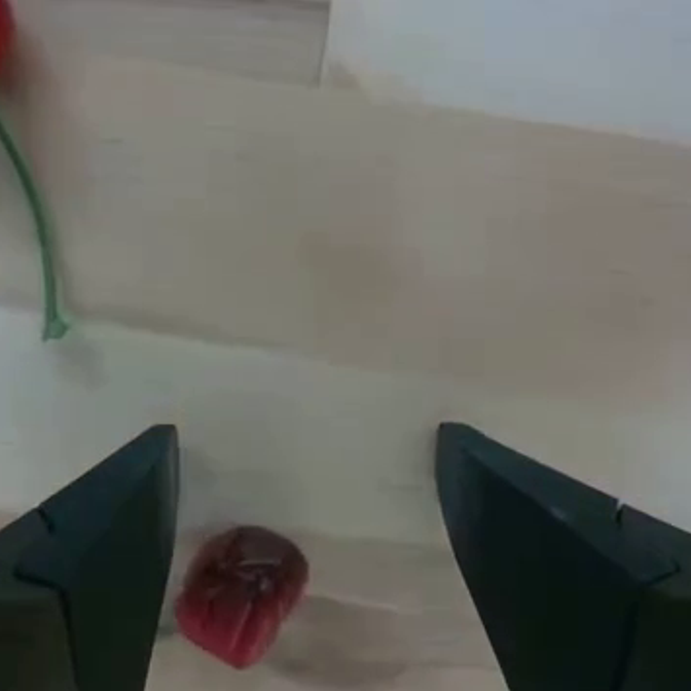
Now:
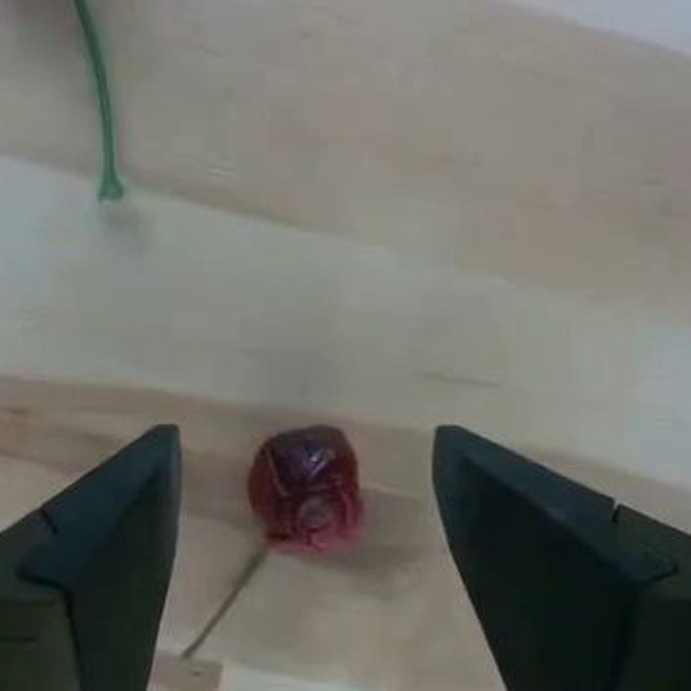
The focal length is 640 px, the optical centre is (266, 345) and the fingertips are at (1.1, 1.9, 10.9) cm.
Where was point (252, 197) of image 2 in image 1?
[200, 321]
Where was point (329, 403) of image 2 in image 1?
[286, 517]
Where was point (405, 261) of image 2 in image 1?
[360, 370]
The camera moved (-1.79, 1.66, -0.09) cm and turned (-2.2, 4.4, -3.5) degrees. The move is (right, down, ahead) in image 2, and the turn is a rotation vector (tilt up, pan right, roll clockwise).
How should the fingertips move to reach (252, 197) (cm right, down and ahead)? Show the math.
In image 1: (200, 321)
Lens distortion: small
With the camera's turn undone = (200, 321) rotated by (2.2, -4.4, 3.5) degrees = (152, 290)
Parallax in x = 152 - 252 = -100 px
Pixels from centre = 152 - 266 = -114 px
Depth = (focal length * move right - pixels from centre * move ahead) / parallax = (640 * (-1.79) - (-114) * (-0.09)) / (-100) = (-1145.6 - 10.26) / (-100) = -1155.86 / (-100) = 11.6 cm
Right of the camera = (x - centre x) * depth / focal length = (252 - 266) * 11.6 / 640 = -0.3 cm
Down from the camera = (y - centre y) * depth / focal length = (197 - 345) * 11.6 / 640 = -2.7 cm
Offset = (right, down, depth) - fingertips = (-0.3, -2.7, 11.6) - (1.1, 1.9, 10.9) = (-1.4, -4.6, 0.7) cm
If I closed now, would that point be between the fingertips? no
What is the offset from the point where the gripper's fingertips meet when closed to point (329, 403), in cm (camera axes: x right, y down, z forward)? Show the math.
In image 1: (286, 517)
Lens distortion: small
With the camera's turn undone = (286, 517) rotated by (2.2, -4.4, 3.5) degrees = (227, 490)
Parallax in x = 227 - 329 = -102 px
Pixels from centre = 227 - 266 = -39 px
Depth = (focal length * move right - pixels from centre * move ahead) / parallax = (640 * (-1.79) - (-39) * (-0.09)) / (-102) = (-1145.6 - 3.51) / (-102) = -1149.11 / (-102) = 11.3 cm
Right of the camera = (x - centre x) * depth / focal length = (329 - 266) * 11.3 / 640 = 1.1 cm
Down from the camera = (y - centre y) * depth / focal length = (403 - 345) * 11.3 / 640 = 1.0 cm
Offset = (right, down, depth) - fingertips = (1.1, 1.0, 11.3) - (1.1, 1.9, 10.9) = (0.0, -0.9, 0.4) cm
If I closed now, would that point be between the fingertips? maybe
